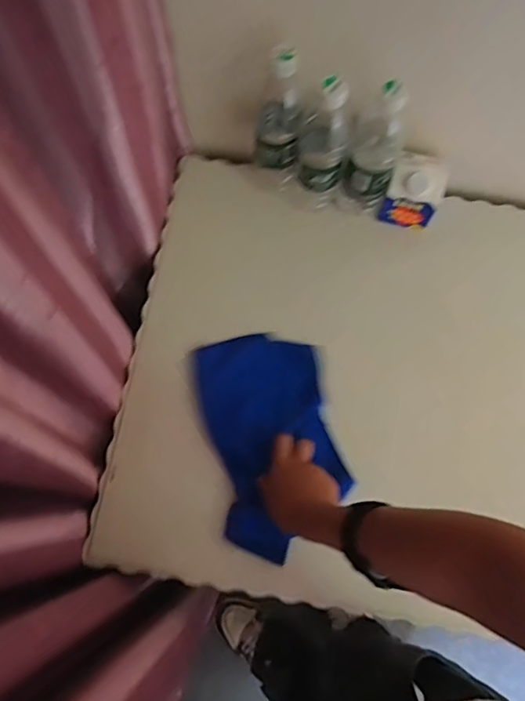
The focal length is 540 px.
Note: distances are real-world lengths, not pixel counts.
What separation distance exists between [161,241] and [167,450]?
29.9 cm

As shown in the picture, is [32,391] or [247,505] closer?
[32,391]

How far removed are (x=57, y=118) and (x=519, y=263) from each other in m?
0.689

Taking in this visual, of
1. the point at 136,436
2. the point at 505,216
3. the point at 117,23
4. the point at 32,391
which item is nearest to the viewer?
the point at 117,23

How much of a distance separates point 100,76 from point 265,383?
400mm

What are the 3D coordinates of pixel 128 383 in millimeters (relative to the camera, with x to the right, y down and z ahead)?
(-180, 45, 727)

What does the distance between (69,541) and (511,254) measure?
29.55 inches

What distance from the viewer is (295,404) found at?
2.329 feet

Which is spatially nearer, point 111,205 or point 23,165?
point 23,165

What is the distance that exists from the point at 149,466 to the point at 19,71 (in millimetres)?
464

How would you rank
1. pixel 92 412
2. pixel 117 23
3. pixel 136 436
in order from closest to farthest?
1. pixel 117 23
2. pixel 92 412
3. pixel 136 436

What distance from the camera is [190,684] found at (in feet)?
3.616

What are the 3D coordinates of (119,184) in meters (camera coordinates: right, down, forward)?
(-0.165, -0.192, 0.627)

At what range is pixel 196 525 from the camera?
691mm

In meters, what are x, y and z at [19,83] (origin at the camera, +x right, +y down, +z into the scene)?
(-0.197, -0.216, 0.439)

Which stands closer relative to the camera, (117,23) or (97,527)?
(117,23)

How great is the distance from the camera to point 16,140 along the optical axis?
1.558 ft

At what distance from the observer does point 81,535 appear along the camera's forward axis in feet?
2.174

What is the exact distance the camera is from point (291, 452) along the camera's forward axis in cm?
64.8

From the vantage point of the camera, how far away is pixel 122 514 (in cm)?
67.8

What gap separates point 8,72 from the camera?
423 mm

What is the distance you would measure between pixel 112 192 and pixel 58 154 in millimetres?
106

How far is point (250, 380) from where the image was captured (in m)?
0.719
